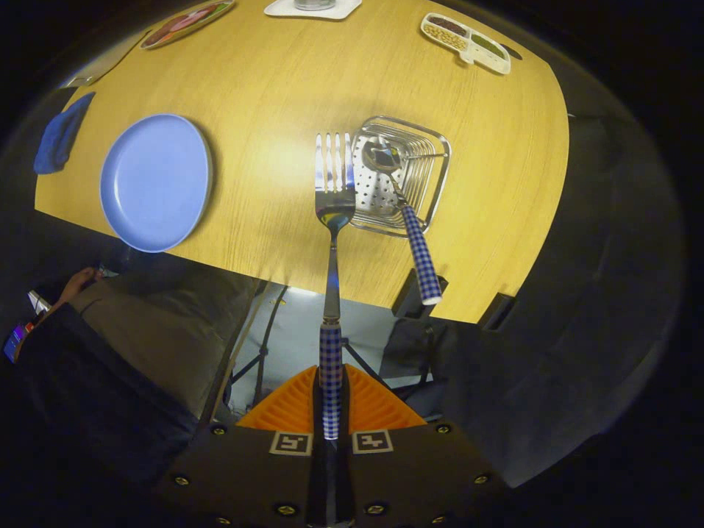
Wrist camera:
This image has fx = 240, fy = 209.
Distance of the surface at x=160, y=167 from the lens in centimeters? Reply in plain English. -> Estimated at 21.5 centimeters.
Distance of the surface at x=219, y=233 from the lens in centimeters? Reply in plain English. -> Estimated at 27.7 centimeters.
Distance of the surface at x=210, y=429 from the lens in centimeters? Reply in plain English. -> Estimated at 5.3 centimeters.
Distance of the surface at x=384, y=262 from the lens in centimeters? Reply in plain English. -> Estimated at 31.9 centimeters.
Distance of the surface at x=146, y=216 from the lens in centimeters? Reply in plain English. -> Estimated at 23.8 centimeters.
